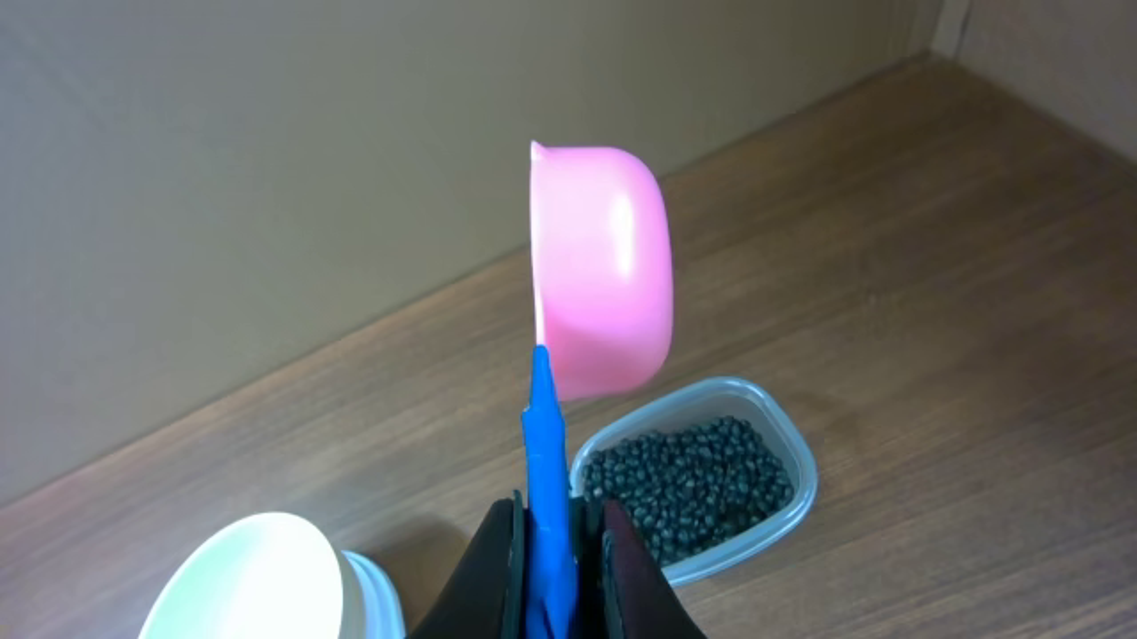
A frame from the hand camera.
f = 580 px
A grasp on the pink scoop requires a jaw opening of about 0.033 m.
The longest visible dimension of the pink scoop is 0.062 m.
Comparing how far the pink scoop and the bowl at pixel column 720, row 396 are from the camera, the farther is the bowl.
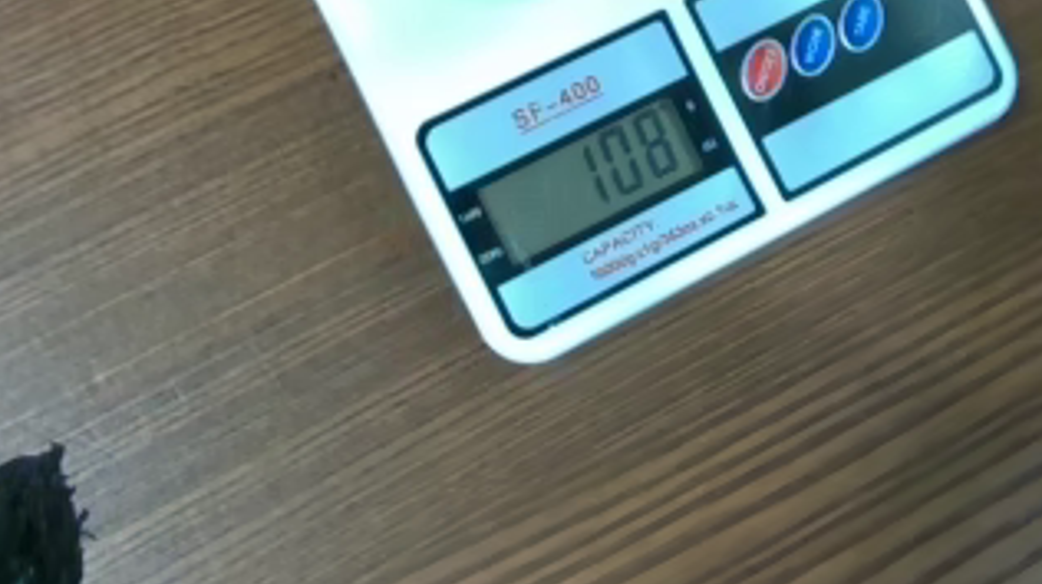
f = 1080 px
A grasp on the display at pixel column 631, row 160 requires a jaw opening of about 0.020 m.
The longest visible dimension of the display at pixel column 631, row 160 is 0.051 m.
